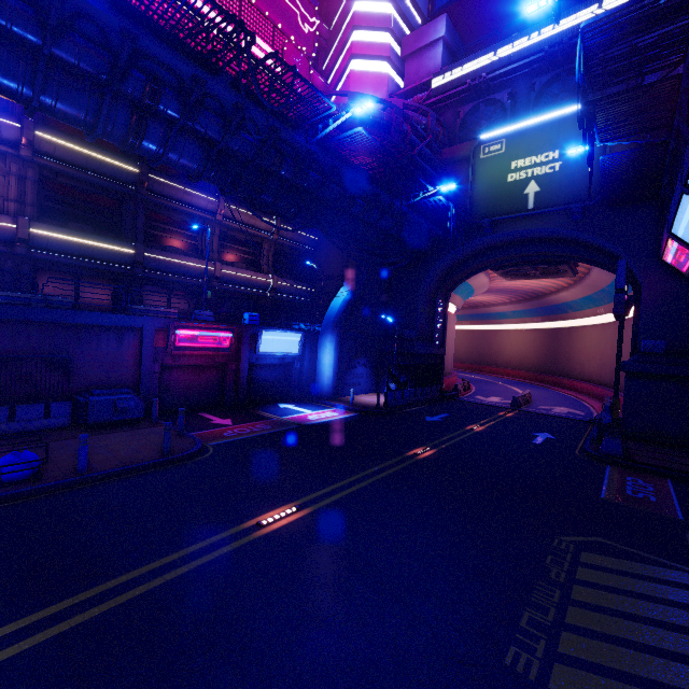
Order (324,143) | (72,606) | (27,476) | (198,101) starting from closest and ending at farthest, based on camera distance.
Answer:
(72,606) → (27,476) → (198,101) → (324,143)

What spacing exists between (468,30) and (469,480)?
141 ft

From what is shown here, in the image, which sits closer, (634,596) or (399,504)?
(634,596)

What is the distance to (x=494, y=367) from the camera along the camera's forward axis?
5781cm

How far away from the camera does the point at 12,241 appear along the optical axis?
16438 mm

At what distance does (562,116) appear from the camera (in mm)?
20406

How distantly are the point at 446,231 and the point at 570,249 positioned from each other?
26.4ft

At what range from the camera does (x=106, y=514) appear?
26.2 ft

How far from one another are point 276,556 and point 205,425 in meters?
10.4

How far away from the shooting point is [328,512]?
8.68 metres

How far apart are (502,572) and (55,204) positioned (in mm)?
24864

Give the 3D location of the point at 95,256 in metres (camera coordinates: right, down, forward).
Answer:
(-13.72, -4.83, 18.97)

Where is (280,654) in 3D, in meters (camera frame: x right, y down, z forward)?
(-0.88, 4.27, 4.76)

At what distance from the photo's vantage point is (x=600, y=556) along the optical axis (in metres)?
7.58

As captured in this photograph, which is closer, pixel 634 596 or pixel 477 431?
pixel 634 596

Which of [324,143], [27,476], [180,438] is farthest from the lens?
[324,143]

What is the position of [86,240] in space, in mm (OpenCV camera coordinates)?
(-13788, -5555, 18422)

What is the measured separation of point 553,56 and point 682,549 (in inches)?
1131

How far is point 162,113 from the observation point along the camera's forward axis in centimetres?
1130

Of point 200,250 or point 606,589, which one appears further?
point 200,250

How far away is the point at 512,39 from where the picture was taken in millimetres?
23562

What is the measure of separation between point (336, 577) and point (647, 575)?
6356mm

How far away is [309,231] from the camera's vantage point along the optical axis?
31062 millimetres
